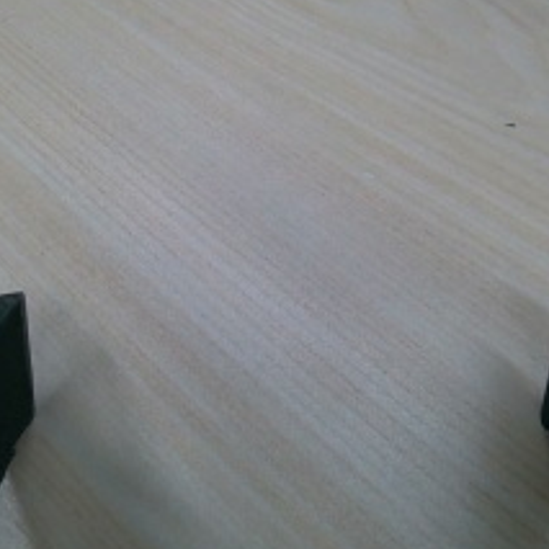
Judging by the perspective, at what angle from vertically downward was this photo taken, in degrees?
28
